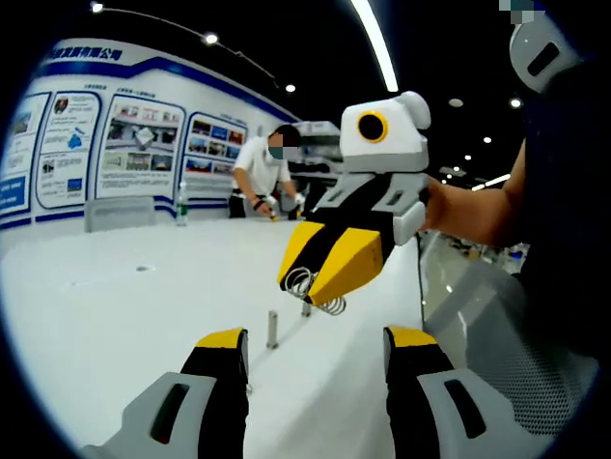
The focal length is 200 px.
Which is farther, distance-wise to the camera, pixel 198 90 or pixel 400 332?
pixel 198 90

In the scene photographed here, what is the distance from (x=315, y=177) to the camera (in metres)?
2.456

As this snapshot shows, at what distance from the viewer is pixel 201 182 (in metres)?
2.263

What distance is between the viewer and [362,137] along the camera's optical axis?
0.155 m

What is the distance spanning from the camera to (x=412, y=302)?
1.350ft

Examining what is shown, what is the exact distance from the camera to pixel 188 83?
1638mm

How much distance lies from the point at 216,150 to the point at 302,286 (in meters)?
2.703

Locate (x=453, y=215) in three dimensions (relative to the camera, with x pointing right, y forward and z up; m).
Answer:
(0.186, 0.209, 0.019)

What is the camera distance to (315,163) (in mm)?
2398

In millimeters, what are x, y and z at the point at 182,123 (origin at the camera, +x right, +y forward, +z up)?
(-1401, 1793, 1213)

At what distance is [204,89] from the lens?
1.839m

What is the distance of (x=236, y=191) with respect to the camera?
1.640m

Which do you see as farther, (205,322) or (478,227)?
(205,322)

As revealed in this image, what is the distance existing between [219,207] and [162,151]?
3.658 feet

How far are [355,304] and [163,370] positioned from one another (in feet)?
1.198

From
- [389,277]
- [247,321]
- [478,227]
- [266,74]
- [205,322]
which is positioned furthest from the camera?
[266,74]

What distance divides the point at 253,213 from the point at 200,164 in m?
1.229

